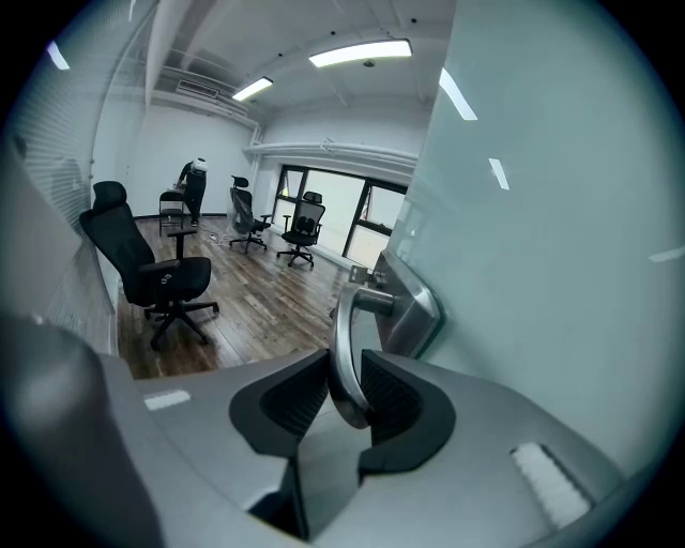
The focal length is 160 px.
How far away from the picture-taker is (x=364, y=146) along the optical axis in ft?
6.259

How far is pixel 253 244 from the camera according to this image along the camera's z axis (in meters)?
2.585

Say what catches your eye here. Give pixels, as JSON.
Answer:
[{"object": "door handle", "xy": [344, 328]}]

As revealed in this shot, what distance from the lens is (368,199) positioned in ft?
9.067

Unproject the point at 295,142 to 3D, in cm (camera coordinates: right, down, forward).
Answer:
(-87.4, -224.3, 238.9)

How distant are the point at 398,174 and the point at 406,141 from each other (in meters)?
0.527

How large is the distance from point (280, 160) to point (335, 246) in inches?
95.97

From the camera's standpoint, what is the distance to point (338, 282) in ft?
7.739

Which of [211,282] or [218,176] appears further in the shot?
[218,176]

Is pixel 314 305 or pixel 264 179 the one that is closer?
pixel 314 305

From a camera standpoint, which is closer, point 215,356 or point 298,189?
point 215,356

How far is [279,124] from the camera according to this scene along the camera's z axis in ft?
9.520

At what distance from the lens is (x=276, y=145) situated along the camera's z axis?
2582 millimetres

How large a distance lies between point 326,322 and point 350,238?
1917 mm

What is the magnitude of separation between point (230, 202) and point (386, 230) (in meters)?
2.538

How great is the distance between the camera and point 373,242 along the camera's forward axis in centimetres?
289.0

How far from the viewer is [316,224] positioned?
254.4cm

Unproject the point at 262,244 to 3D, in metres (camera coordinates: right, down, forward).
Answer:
(-1.401, -0.409, 2.563)
